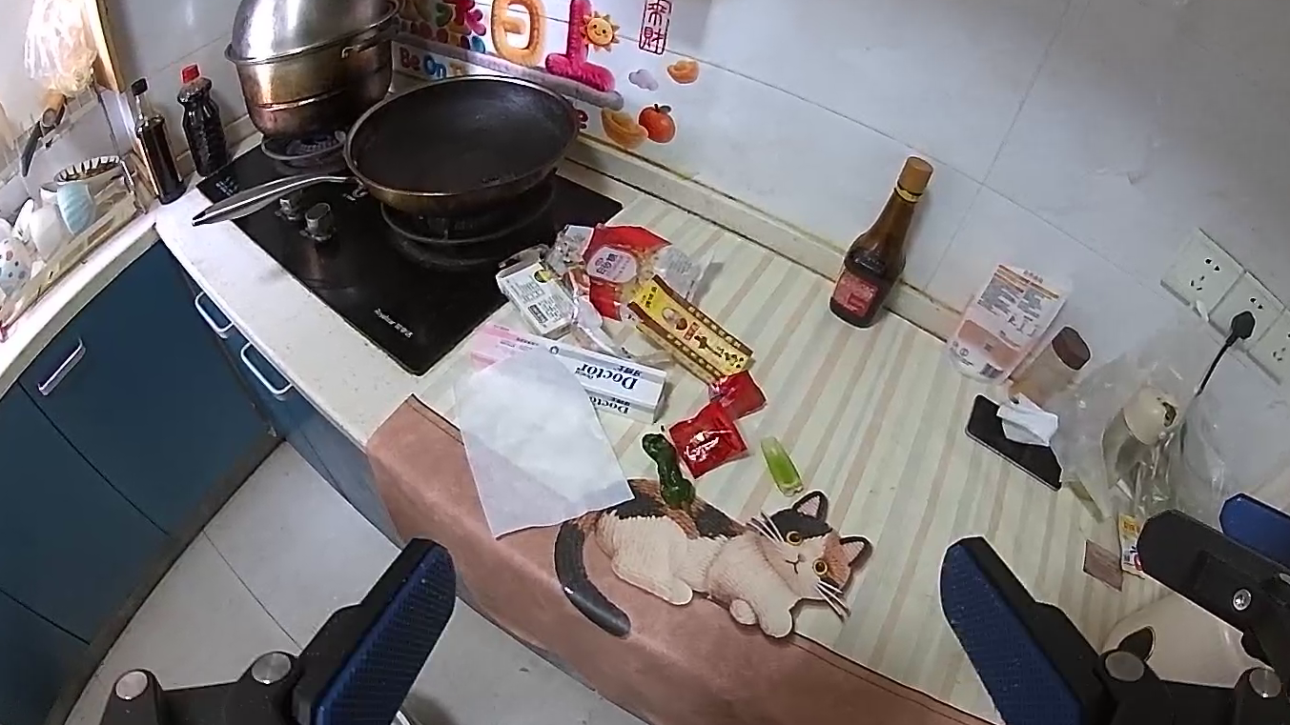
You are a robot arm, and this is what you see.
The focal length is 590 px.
Does a band rising from the image's bottom edge touch the wok before it touches the yellow-red wrapper? no
Two claims: the green pepper at (669, 472) is to the left of the wok, or the green pepper at (669, 472) is to the right of the wok, from the camera's view. Which direction appears in the false claim: left or right? left
Rotate the picture 90 degrees clockwise. Does the green pepper at (669, 472) end up above or below the wok? below
